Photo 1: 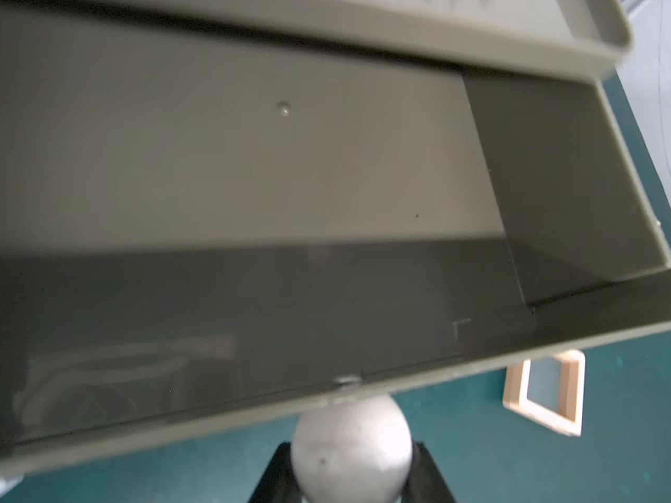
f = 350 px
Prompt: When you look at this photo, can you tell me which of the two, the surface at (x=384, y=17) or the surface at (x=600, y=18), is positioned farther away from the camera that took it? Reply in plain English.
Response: Comparing the surface at (x=600, y=18) and the surface at (x=384, y=17), the more distant object is the surface at (x=600, y=18).

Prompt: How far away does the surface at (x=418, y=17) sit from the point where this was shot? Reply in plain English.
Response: The camera sees the surface at (x=418, y=17) at a depth of 8.5 cm.

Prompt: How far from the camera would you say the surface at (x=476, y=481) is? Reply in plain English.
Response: The camera is separated from the surface at (x=476, y=481) by 26.4 cm.

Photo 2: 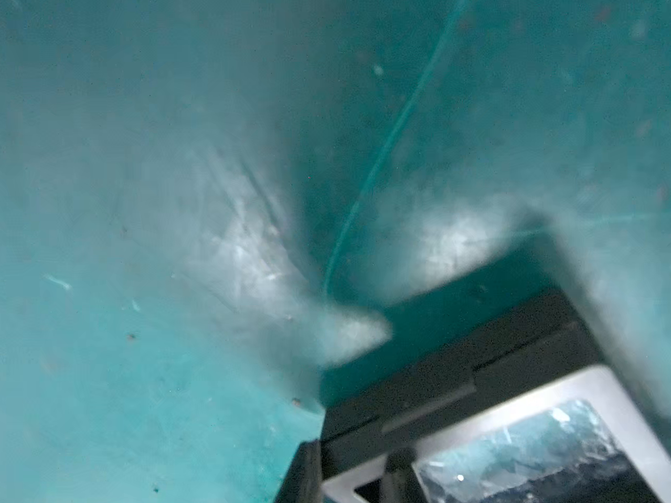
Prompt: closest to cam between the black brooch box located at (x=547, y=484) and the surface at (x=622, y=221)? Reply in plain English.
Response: Out of the black brooch box located at (x=547, y=484) and the surface at (x=622, y=221), closest to the camera is the surface at (x=622, y=221).

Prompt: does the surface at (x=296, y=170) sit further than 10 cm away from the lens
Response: No.

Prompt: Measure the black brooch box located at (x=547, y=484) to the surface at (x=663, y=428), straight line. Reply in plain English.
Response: Straight-line distance, the black brooch box located at (x=547, y=484) to the surface at (x=663, y=428): 3.5 cm.

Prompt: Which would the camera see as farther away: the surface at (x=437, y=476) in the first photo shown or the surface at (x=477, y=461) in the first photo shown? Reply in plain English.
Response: Comparing the surface at (x=437, y=476) in the first photo shown with the surface at (x=477, y=461) in the first photo shown, the object at greater depth is the surface at (x=477, y=461) in the first photo shown.

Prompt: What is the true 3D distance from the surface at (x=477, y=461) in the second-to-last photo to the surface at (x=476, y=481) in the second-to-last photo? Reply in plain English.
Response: Taking depth into account, the surface at (x=477, y=461) in the second-to-last photo and the surface at (x=476, y=481) in the second-to-last photo are 1.4 cm apart.

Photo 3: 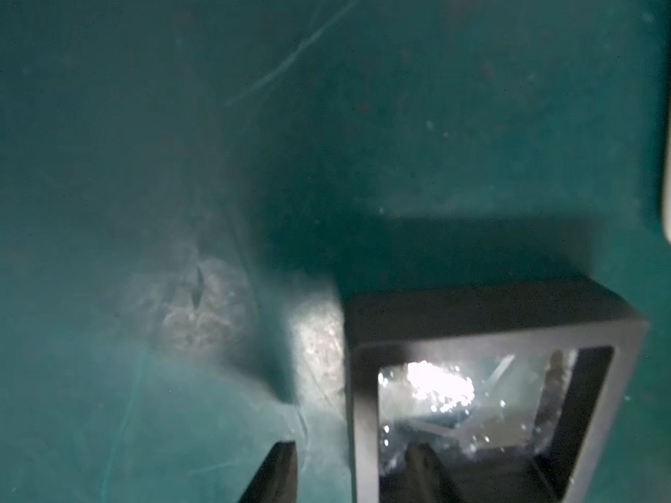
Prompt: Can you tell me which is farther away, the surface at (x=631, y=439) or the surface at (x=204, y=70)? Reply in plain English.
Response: Between the surface at (x=631, y=439) and the surface at (x=204, y=70), the object deeper in the scene is the surface at (x=631, y=439).

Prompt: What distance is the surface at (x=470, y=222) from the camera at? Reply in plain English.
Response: From the lens, the surface at (x=470, y=222) is about 8.4 cm away.

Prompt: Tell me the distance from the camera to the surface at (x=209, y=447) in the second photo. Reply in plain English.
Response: In camera coordinates, the surface at (x=209, y=447) in the second photo has a depth of 11.5 cm.

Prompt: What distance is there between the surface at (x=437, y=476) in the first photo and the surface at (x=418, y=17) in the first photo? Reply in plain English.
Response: A string stretched from the surface at (x=437, y=476) in the first photo to the surface at (x=418, y=17) in the first photo would measure 10.0 cm.

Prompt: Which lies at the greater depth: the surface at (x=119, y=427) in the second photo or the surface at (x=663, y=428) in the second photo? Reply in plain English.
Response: Comparing the surface at (x=119, y=427) in the second photo with the surface at (x=663, y=428) in the second photo, the object at greater depth is the surface at (x=119, y=427) in the second photo.

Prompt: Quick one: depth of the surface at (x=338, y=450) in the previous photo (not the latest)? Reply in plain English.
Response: Measured from the camera, the surface at (x=338, y=450) in the previous photo (not the latest) is 8.4 cm away.

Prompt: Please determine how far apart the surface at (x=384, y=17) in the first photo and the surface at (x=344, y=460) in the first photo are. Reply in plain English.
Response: The segment joining the surface at (x=384, y=17) in the first photo and the surface at (x=344, y=460) in the first photo has a length of 9.4 cm.

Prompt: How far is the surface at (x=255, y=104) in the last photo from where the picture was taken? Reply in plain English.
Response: The z-distance from the camera to the surface at (x=255, y=104) in the last photo is 7.2 cm.

